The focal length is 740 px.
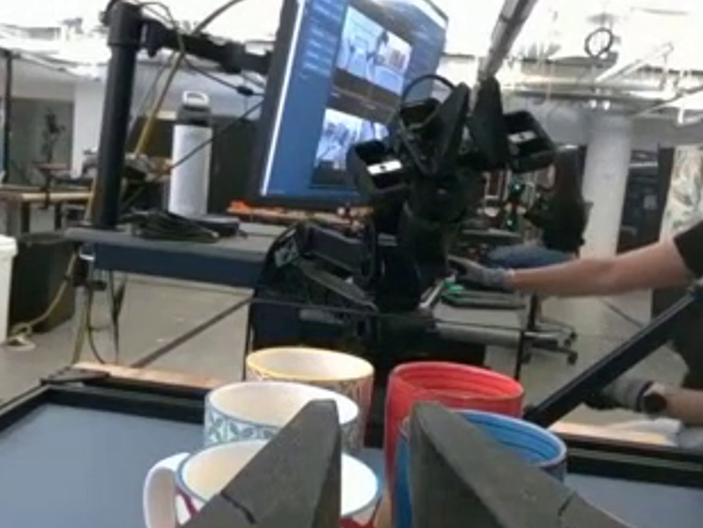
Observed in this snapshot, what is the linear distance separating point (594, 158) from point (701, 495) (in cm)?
432.3

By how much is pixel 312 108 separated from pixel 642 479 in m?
0.661

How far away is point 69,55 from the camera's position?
4.770 meters

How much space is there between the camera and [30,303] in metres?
3.654

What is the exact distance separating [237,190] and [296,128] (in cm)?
54.9

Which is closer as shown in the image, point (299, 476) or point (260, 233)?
point (299, 476)

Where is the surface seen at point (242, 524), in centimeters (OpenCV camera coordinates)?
(-1.0, 2.4, 6.7)

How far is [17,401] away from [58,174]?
4310 millimetres

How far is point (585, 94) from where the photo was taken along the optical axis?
4770 millimetres

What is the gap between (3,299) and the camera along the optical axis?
3.351m

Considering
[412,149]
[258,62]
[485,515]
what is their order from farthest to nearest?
[258,62]
[412,149]
[485,515]

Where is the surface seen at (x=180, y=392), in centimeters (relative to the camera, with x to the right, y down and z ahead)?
(-20.0, 15.0, 84.1)

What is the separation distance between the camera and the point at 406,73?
1365 mm

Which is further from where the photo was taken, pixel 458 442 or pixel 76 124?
pixel 76 124

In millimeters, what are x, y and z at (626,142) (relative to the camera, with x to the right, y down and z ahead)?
(1718, -758, 4775)

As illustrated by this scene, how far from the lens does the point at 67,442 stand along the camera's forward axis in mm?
676

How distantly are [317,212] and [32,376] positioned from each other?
2.349 meters

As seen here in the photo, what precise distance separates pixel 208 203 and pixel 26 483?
3.320 feet

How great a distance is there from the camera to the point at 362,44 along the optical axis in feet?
3.904

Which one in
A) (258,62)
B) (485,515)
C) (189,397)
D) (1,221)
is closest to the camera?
(485,515)

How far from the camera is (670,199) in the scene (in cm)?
467.0

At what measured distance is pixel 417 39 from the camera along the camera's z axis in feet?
4.537

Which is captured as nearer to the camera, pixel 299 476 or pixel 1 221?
pixel 299 476
